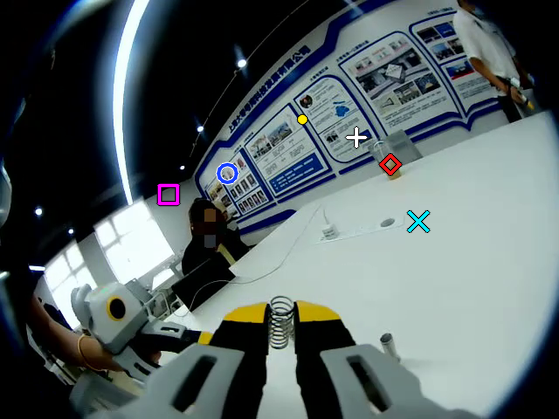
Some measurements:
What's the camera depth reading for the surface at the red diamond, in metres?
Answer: 0.65
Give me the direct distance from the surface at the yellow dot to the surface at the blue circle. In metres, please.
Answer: 2.04
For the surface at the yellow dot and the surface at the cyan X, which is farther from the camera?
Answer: surface at the yellow dot
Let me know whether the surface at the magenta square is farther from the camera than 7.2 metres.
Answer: No.
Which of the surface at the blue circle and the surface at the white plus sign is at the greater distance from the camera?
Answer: surface at the blue circle
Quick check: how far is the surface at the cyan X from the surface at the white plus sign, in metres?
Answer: 1.87
